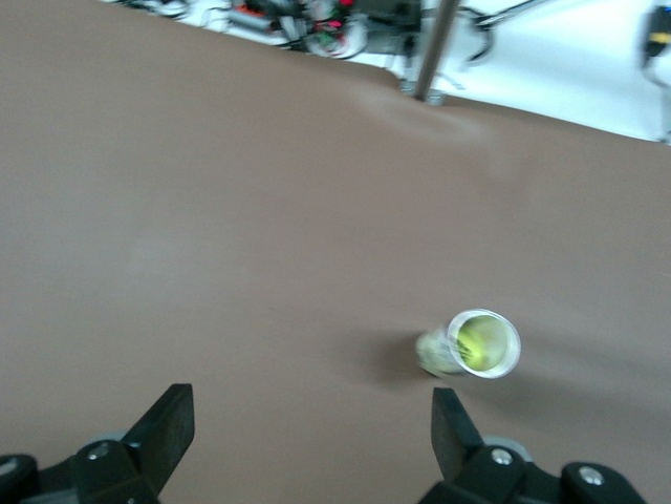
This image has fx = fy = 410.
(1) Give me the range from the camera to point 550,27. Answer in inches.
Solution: 34.5
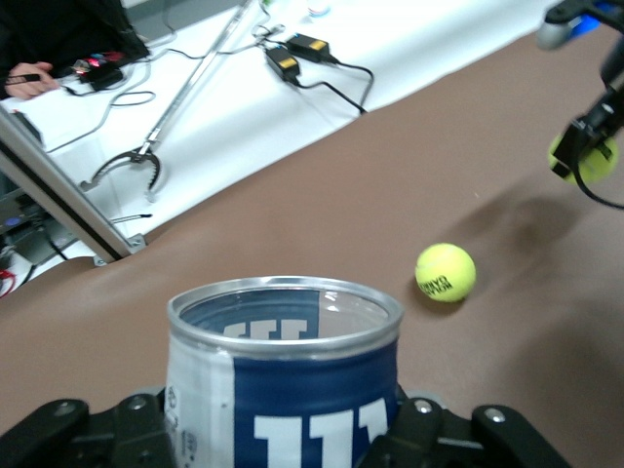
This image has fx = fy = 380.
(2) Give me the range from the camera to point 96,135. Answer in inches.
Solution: 31.9
